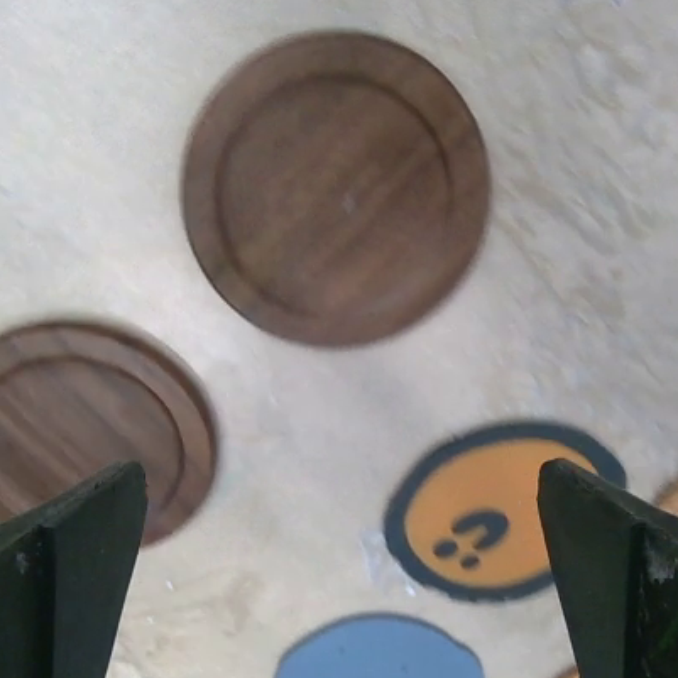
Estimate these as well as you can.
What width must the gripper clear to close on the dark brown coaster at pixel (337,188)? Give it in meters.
Roughly 0.089 meters.
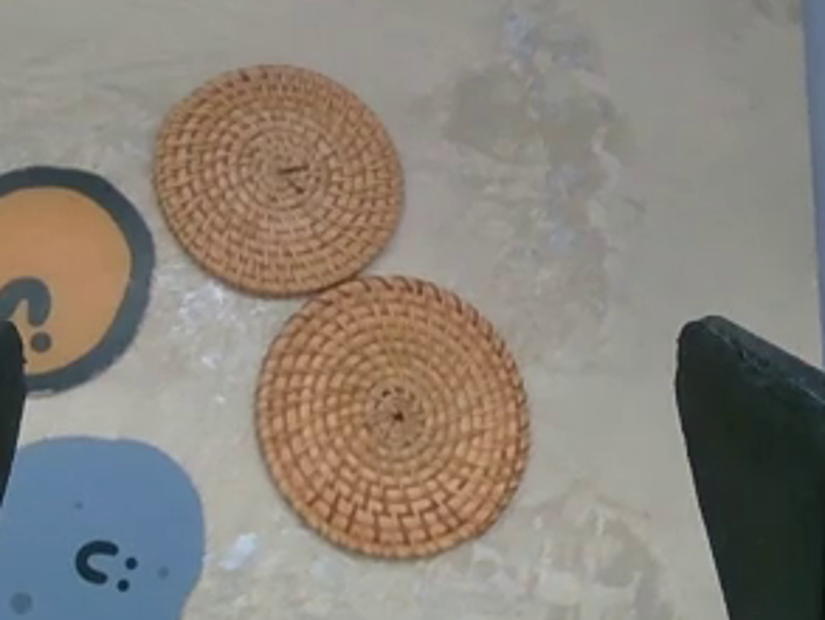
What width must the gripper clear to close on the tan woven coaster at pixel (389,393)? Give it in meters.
Roughly 0.107 meters.
